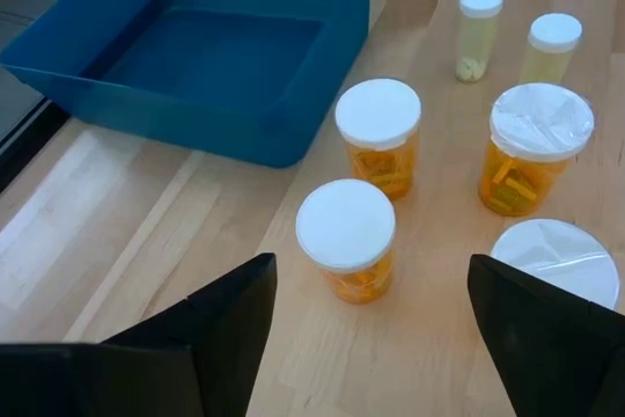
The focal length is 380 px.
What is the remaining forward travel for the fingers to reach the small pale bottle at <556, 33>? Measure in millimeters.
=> approximately 143 millimeters
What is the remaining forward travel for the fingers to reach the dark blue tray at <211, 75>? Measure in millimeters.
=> approximately 268 millimeters
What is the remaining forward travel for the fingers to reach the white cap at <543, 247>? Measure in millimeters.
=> approximately 37 millimeters
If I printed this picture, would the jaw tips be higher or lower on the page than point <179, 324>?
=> higher
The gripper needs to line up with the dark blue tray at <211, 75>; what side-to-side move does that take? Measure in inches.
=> 5.0 inches left
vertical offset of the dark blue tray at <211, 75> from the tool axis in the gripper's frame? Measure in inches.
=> 2.2 inches up
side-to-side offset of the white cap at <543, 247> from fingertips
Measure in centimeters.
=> 7.1 centimeters right
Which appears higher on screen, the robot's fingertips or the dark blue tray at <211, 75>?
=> the dark blue tray at <211, 75>
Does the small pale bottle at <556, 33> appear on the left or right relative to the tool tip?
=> right
